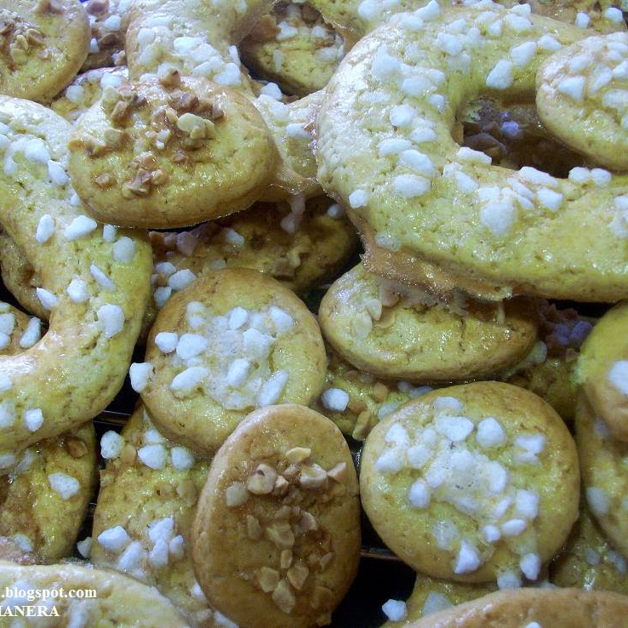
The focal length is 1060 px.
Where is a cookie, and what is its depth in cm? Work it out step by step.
Pixel: (279, 520)
Opposite edges: (265, 625), (291, 404)
Span in the image = √((291 - 265)² + (625 - 404)²) = 223 px
Real span ≈ 5.4 cm
Depth = focal length × real span / span in the image = 1060 × 5.4 / 223 = 25.7 cm
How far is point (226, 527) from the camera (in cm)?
25.4
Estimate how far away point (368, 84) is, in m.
0.276
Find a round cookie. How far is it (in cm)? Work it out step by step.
Pixel: (471, 482)
Opposite edges: (361, 474), (579, 491)
Span in the image = √((579 - 361)² + (491 - 474)²) = 219 px
Real span ≈ 5.4 cm
Depth = focal length × real span / span in the image = 1060 × 5.4 / 219 = 26.1 cm
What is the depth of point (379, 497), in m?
0.262
